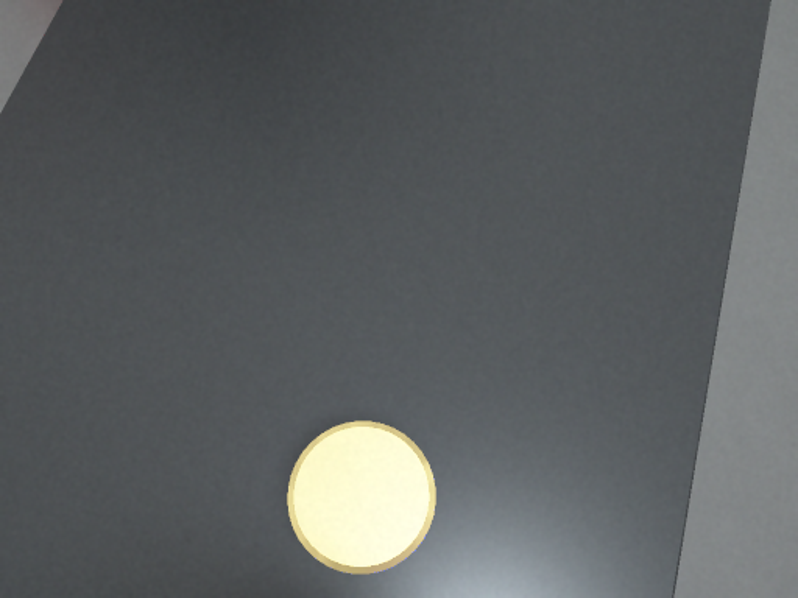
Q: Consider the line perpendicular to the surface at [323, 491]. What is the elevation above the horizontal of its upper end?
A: 90°
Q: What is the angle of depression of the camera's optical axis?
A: 71°
